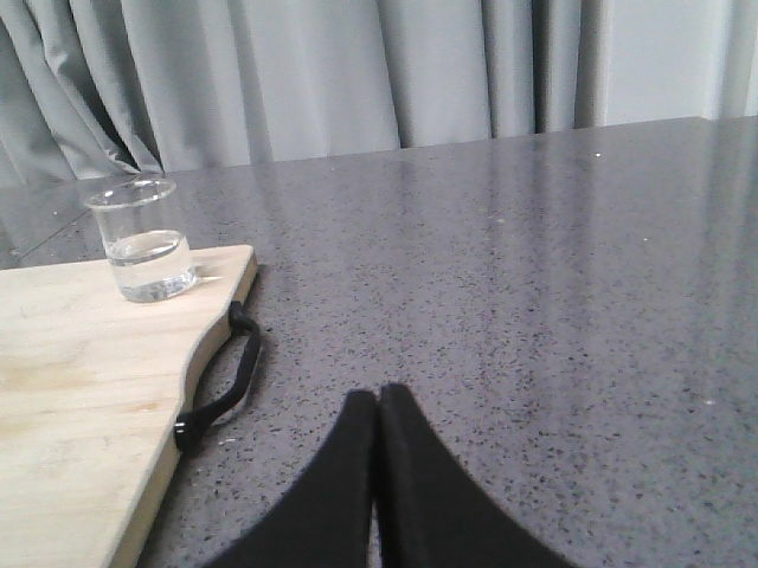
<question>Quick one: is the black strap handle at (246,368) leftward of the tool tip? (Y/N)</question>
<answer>Y</answer>
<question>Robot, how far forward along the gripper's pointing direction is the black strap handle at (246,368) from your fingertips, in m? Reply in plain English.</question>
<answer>The fingertips would draw level with the black strap handle at (246,368) after a forward move of 0.144m.</answer>
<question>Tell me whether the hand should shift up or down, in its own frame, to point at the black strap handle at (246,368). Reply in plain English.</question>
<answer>In gripper coordinates, the vertical direction toward the black strap handle at (246,368) is down.</answer>
